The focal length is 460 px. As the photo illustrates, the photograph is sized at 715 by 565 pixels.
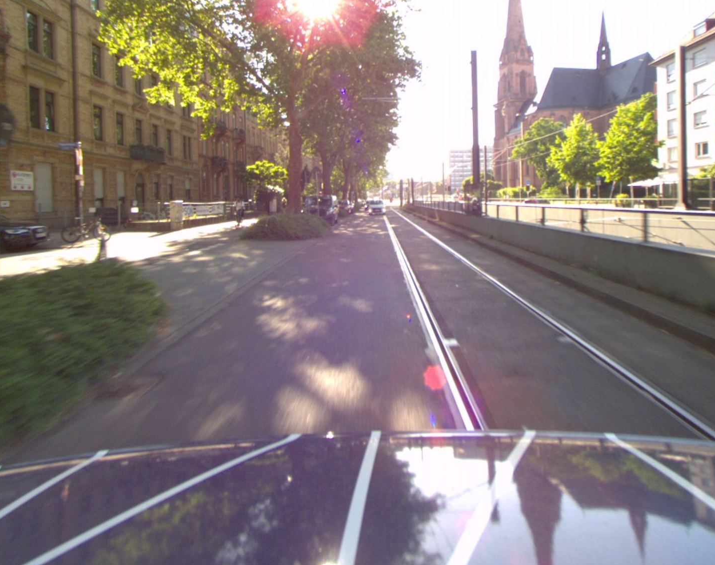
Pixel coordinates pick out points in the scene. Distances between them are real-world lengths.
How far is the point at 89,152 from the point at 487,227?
22.2 meters

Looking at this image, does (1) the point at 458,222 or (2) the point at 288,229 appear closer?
(2) the point at 288,229

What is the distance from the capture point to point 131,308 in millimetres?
5894

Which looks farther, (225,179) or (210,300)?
(225,179)

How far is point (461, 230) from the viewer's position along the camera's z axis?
19188 millimetres

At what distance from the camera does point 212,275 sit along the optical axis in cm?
1036

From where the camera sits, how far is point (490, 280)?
8948 millimetres

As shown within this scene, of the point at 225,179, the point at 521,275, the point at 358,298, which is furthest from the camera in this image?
the point at 225,179

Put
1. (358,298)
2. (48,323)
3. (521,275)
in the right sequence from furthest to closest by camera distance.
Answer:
(521,275), (358,298), (48,323)

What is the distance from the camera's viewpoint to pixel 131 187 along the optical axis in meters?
29.3

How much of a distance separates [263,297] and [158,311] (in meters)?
2.16

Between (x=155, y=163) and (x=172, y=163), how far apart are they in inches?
202

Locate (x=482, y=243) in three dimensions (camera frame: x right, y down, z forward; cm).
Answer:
(393, -123, 1402)

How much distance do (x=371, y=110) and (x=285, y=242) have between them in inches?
853

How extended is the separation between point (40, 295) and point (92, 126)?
77.8 ft

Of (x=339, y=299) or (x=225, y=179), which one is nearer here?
(x=339, y=299)

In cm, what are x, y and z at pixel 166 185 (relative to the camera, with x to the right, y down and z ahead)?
(-1423, -737, 3407)

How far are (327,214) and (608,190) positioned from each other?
67.1 metres

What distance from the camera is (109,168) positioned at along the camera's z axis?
26967 mm

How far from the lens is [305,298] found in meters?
8.07

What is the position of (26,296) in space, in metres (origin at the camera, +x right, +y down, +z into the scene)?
(-4.19, 0.13, 6.10)

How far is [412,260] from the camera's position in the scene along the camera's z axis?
39.3 ft

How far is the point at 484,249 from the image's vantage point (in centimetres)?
1312
